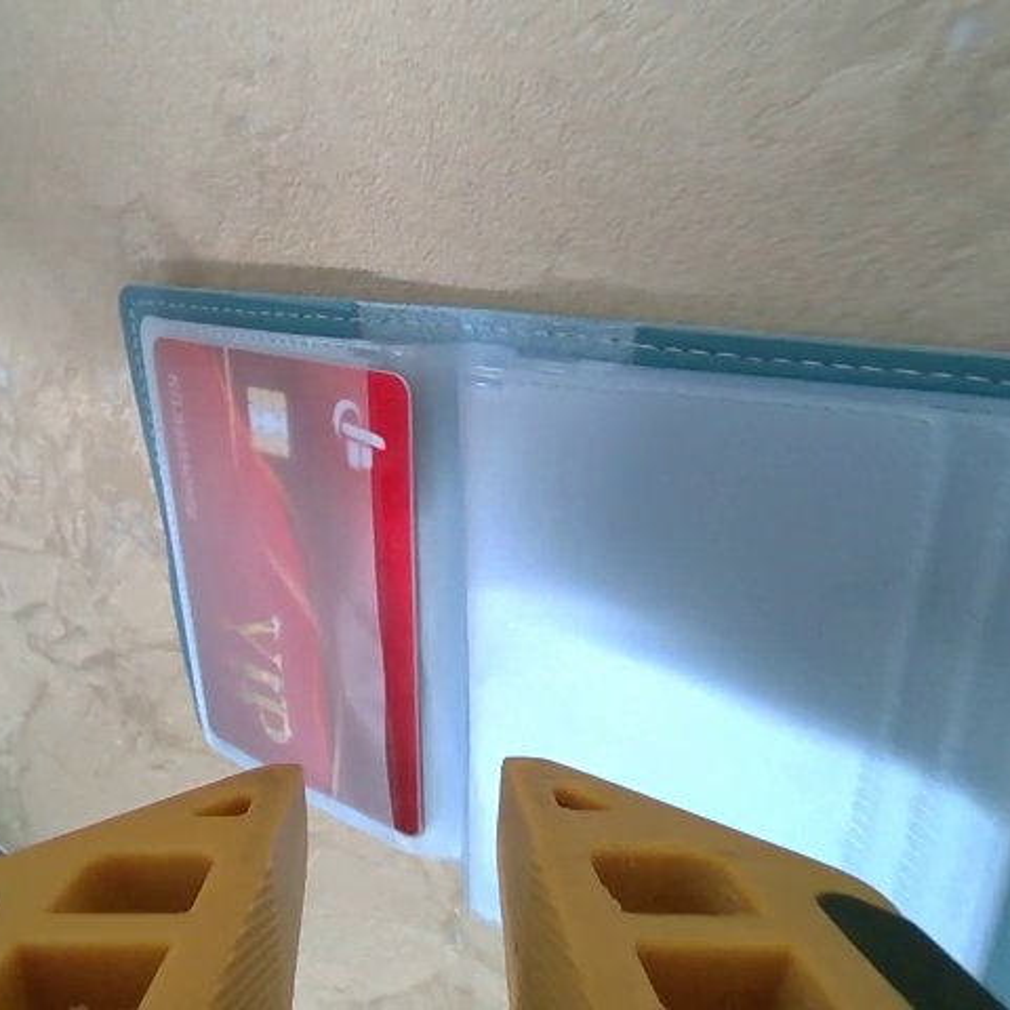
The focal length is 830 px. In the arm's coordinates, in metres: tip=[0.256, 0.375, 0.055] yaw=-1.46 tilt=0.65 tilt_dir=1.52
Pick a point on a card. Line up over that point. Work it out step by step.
Card: at (289, 569)
Spot straight below the gripper: (555, 660)
Offset right in the picture: about -0.048 m
Offset up in the picture: about 0.003 m
Picture right, in the arm's axes = (cos(yaw), sin(yaw)) = (cos(-1.46), sin(-1.46)) = (0.111, -0.994)
Picture up, in the arm's axes = (-sin(yaw), cos(yaw)) = (0.994, 0.111)
Move = offset right * picture right + offset up * picture up = -0.048 * (0.111, -0.994) + 0.003 * (0.994, 0.111) = (-0.002, 0.048) m
Target = tip + move = (0.256, 0.375) + (-0.002, 0.048) = (0.254, 0.423) m
Length of the move = sqrt((-0.002)^2 + 0.048^2) = 0.048 m
Lined up before moving (within 0.02 m)? 0.048 >= 0.02, so no
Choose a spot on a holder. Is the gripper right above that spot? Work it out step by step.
Holder: at (783, 358)
Spot straight below the gripper: (555, 660)
Offset right in the picture: about 0.023 m
Offset up in the picture: about 0.047 m
Picture right, in the arm's axes = (cos(yaw), sin(yaw)) = (cos(-1.46), sin(-1.46)) = (0.111, -0.994)
Picture up, in the arm's axes = (-sin(yaw), cos(yaw)) = (0.994, 0.111)
Move = offset right * picture right + offset up * picture up = 0.023 * (0.111, -0.994) + 0.047 * (0.994, 0.111) = (0.049, -0.018) m
Target = tip + move = (0.256, 0.375) + (0.049, -0.018) = (0.305, 0.357) m
Length of the move = sqrt(0.049^2 + (-0.018)^2) = 0.052 m
Lined up (within 0.02 m)? 0.052 >= 0.02, so no
